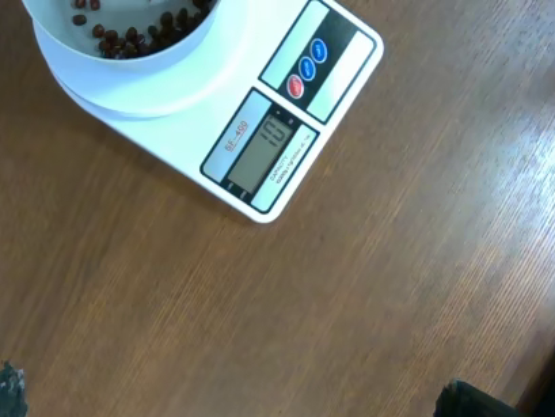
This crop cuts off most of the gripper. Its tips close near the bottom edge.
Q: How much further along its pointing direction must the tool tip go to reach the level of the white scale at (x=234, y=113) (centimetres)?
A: 23.3 cm
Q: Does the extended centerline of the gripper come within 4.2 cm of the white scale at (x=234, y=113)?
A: yes
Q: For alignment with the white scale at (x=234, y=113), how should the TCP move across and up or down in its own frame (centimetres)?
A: left by 0.2 cm and up by 2.2 cm
